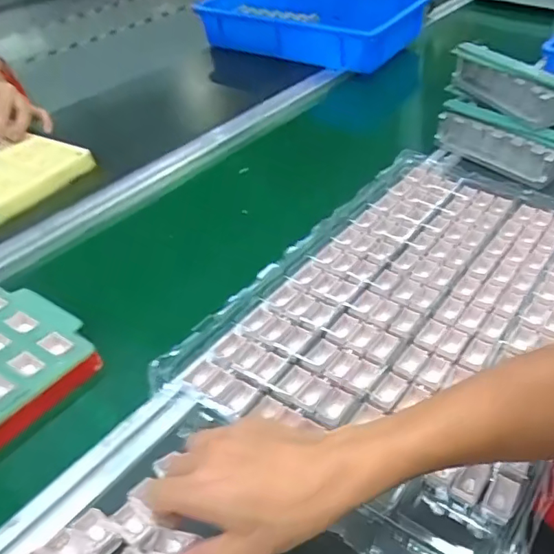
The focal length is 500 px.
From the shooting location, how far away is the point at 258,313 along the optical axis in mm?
537

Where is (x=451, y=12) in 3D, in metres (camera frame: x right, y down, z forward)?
(0.454, -0.660, 1.327)

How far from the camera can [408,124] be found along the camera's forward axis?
3.883 feet

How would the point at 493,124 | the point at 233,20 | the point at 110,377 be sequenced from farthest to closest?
the point at 233,20, the point at 493,124, the point at 110,377

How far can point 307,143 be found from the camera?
3.629ft

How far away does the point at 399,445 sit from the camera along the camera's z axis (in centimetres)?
28.9

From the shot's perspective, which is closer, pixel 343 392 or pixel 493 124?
pixel 343 392

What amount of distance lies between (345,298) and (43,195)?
47.3cm

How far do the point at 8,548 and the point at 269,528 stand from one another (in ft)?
0.746

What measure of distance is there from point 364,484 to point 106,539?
0.716ft

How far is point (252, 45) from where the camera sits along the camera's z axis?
117.9 cm

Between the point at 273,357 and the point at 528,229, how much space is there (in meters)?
0.356

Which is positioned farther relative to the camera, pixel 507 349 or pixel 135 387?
pixel 135 387

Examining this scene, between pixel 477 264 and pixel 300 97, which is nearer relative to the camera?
pixel 477 264

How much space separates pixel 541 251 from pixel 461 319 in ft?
0.491

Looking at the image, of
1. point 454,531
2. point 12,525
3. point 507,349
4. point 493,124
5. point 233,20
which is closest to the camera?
point 454,531

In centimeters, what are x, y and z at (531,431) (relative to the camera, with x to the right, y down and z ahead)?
(16.2, 9.7, 28.5)

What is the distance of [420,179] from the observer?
2.298ft

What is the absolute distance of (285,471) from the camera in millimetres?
292

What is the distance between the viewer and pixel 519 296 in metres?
0.509

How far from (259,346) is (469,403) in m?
0.246

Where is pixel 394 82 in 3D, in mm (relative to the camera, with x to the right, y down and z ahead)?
(269, -419, 1148)

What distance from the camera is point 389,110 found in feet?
3.775
